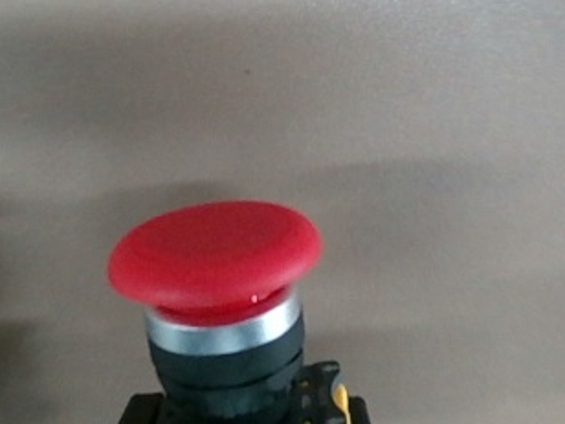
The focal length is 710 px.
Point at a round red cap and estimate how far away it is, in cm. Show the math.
Pixel: (202, 263)
Edge pixels: (109, 278), (321, 248)
Apparent size = √((321 - 109)² + (278 - 248)²) = 214 px
True size ≈ 4.0 cm
Depth = focal length × true size / apparent size = 710 × 4.0 / 214 = 13.3 cm
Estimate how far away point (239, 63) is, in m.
0.177
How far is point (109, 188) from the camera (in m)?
0.183
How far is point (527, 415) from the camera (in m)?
0.202
